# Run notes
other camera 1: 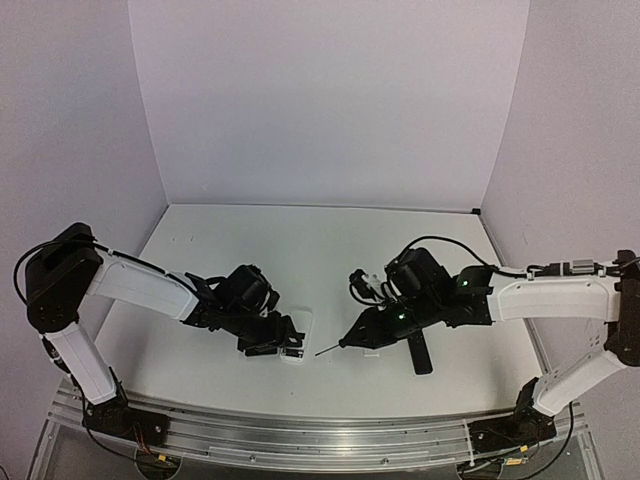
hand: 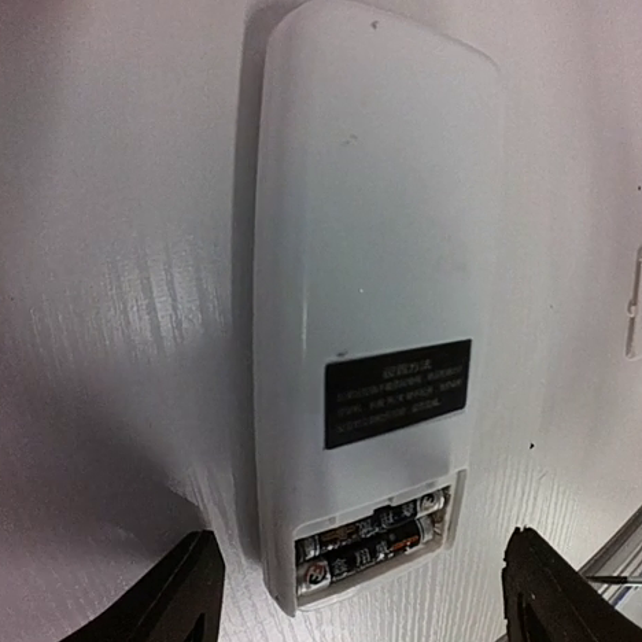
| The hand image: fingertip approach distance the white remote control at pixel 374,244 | 1.8 centimeters |
